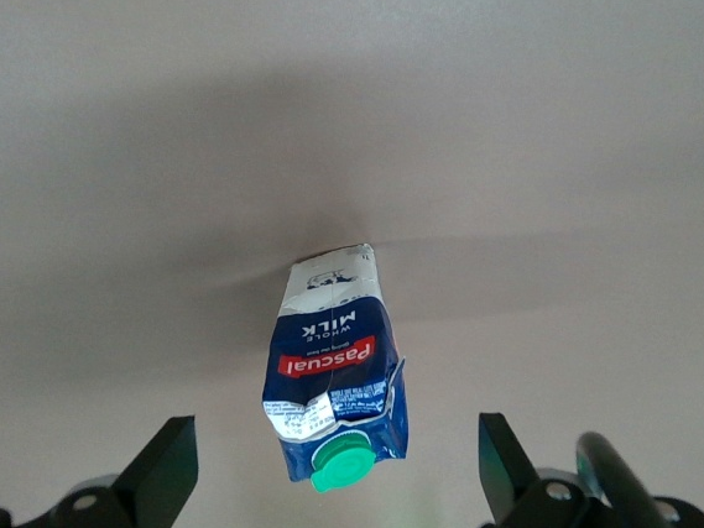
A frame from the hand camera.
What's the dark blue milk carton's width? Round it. Roughly 7 centimetres
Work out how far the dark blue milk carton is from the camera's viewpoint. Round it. Roughly 25 centimetres
